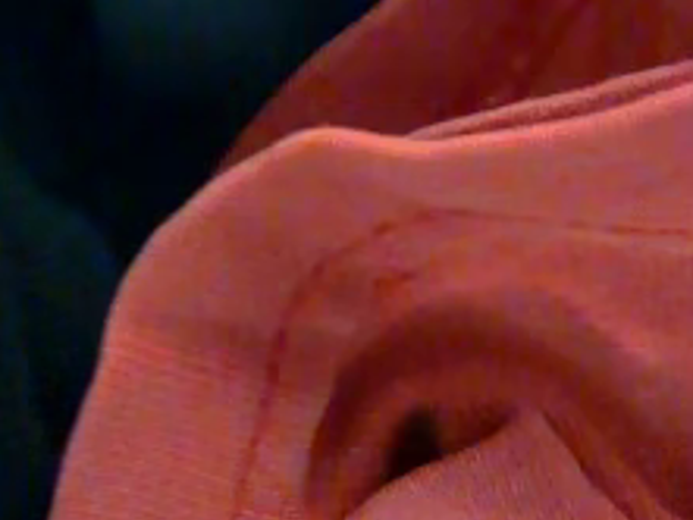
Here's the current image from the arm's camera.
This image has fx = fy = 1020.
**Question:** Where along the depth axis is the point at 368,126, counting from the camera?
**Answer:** 0.085 metres

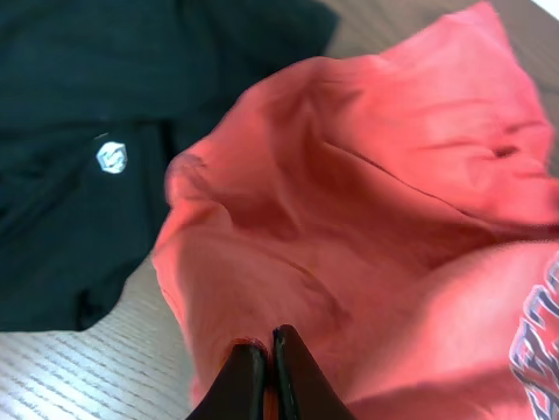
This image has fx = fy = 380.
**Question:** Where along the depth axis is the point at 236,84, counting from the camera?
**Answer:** 0.285 metres

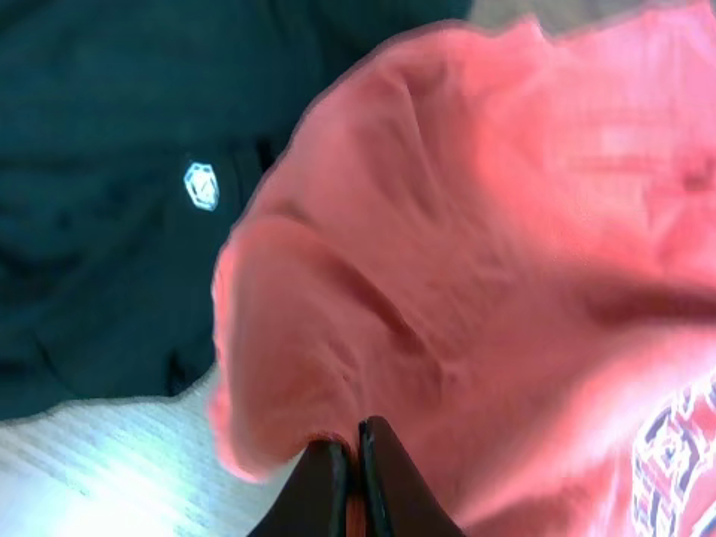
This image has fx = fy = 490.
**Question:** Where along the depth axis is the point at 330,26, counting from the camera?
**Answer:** 0.294 metres

